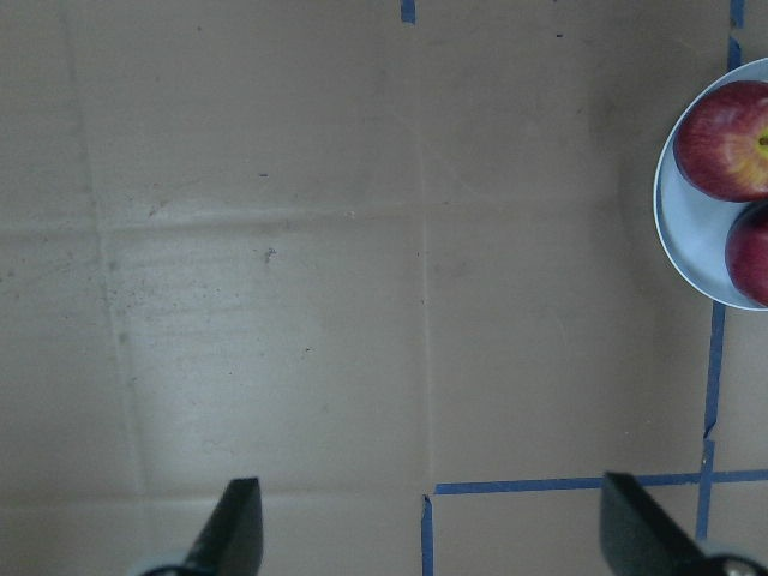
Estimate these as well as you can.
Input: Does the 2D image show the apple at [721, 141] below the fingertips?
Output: no
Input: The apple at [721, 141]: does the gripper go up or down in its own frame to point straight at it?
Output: up
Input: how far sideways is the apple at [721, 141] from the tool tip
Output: right by 0.197 m
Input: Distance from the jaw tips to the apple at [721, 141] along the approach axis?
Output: approximately 0.197 m
